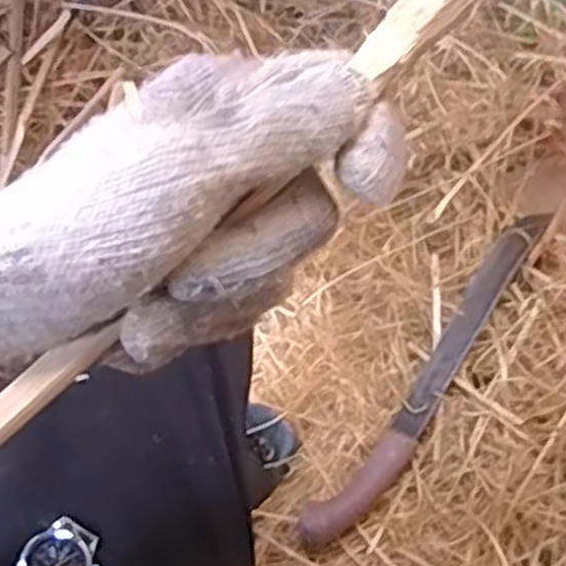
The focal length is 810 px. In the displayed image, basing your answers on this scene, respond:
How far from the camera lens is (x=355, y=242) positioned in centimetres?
89.9

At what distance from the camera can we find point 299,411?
82.4 centimetres

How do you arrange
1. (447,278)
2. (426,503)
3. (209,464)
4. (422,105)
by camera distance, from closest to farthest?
(209,464) < (426,503) < (447,278) < (422,105)

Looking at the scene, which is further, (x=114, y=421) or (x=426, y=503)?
(x=426, y=503)

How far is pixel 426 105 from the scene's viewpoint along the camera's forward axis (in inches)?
37.46

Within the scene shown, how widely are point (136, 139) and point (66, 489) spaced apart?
0.974 feet

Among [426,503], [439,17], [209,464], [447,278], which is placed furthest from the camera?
[447,278]

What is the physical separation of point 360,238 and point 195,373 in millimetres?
469

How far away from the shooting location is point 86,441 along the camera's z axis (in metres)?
0.462

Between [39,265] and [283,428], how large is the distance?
613 millimetres

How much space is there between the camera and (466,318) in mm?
827

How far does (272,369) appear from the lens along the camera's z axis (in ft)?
2.800

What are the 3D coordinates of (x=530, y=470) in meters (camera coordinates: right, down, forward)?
(0.223, 0.169, 0.715)

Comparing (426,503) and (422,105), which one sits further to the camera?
(422,105)

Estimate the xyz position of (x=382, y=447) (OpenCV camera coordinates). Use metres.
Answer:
(0.096, 0.160, 0.774)

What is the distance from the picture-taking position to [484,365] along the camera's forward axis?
31.19 inches

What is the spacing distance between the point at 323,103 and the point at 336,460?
1.994 feet

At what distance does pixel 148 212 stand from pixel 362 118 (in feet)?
0.223

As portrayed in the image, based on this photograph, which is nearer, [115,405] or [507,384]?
[115,405]

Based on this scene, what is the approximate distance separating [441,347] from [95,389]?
17.41 inches

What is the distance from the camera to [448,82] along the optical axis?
3.055 feet

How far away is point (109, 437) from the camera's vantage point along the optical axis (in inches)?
18.10

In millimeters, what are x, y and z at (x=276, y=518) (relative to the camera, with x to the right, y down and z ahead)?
(-6, 232, 784)
